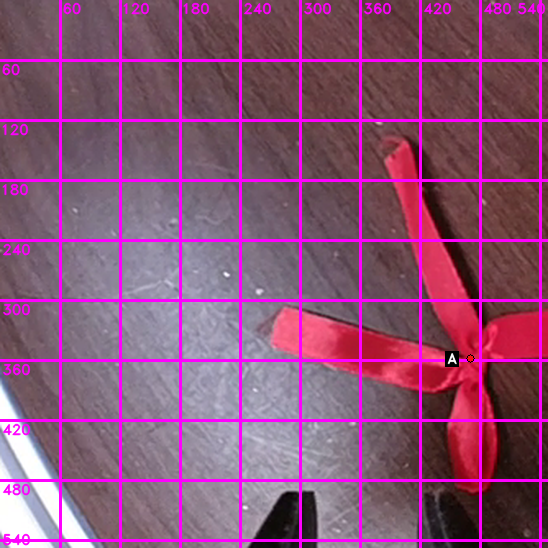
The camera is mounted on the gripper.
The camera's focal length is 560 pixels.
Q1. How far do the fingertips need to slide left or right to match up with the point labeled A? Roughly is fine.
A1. 1 inch to the right.

